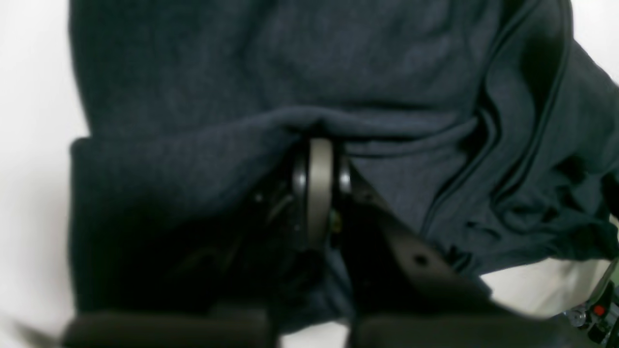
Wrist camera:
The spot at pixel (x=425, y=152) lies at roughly 12.6 cm from the camera.
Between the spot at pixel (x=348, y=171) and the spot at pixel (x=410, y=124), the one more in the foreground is the spot at pixel (x=348, y=171).
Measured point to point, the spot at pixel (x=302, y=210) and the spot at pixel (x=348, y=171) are 2.2 cm apart.
